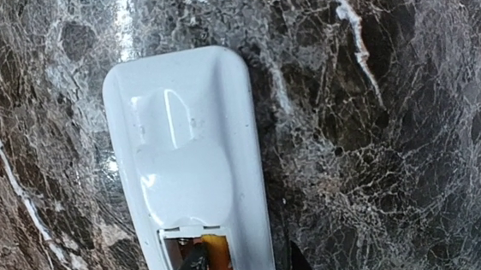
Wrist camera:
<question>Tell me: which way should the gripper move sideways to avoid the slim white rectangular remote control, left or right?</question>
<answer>right</answer>
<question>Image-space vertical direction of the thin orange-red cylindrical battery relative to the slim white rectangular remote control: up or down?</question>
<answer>down</answer>
